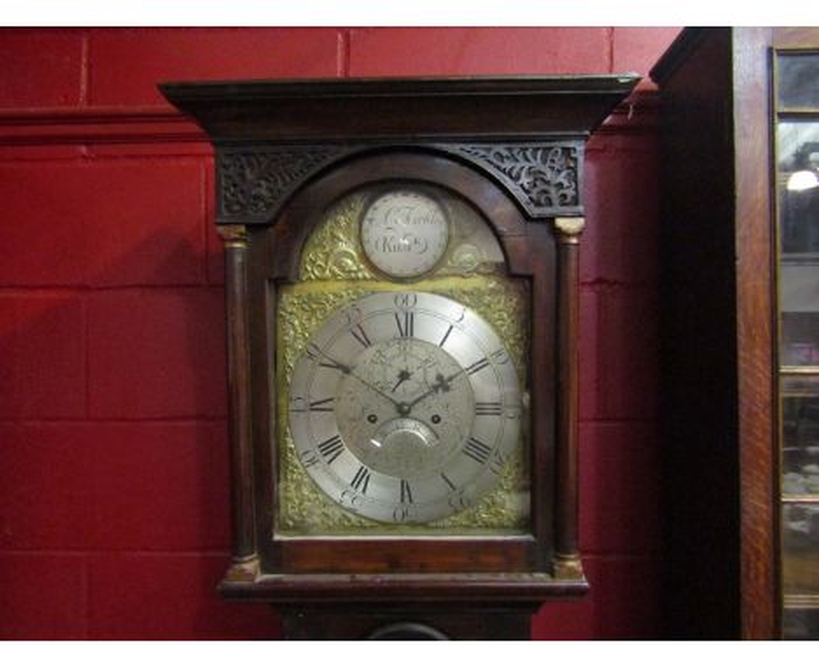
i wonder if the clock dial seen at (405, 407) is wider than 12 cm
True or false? True.
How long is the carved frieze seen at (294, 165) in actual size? Roughly 44.7 cm.
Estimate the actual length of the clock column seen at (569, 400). Roughly 43.9 cm.
